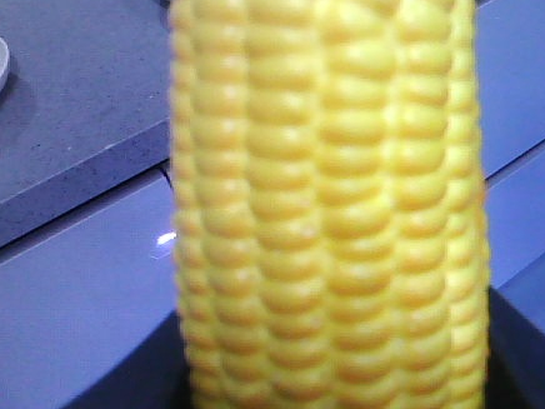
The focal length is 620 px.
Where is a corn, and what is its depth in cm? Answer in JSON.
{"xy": [331, 252], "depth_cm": 7.6}
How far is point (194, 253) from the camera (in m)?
0.08
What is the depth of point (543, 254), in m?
1.26
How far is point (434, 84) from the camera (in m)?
0.08
